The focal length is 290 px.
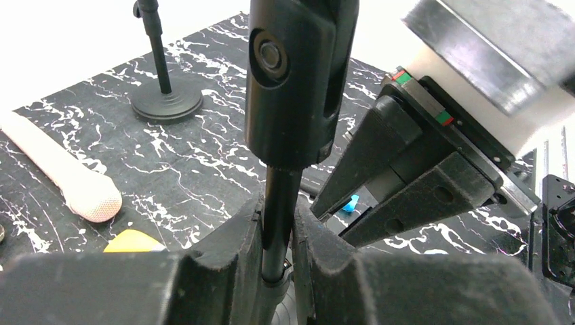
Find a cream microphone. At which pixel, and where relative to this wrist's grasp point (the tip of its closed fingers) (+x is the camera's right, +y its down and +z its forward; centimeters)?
(64,172), offset (-24.3, -0.9, 17.6)

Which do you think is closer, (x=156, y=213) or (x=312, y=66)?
(x=312, y=66)

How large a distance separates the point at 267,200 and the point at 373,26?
653mm

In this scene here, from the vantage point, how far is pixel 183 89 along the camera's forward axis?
1.590 feet

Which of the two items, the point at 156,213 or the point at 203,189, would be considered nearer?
the point at 156,213

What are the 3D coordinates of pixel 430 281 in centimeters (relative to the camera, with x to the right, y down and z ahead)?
(1.6, 1.2, 3.1)

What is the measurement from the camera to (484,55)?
0.072 meters

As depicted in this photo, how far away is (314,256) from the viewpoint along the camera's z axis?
0.237ft

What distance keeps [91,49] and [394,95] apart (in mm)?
564

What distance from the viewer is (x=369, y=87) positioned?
588mm

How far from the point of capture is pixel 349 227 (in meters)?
0.159

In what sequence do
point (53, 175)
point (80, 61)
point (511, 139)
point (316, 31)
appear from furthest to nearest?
point (80, 61)
point (53, 175)
point (511, 139)
point (316, 31)

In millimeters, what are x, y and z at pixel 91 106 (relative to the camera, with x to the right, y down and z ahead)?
(-299, -92, 456)

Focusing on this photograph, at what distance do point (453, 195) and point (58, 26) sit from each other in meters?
0.581

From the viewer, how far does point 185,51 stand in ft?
1.958

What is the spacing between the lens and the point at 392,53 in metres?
0.645

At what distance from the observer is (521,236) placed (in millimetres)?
385

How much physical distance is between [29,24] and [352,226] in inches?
21.18
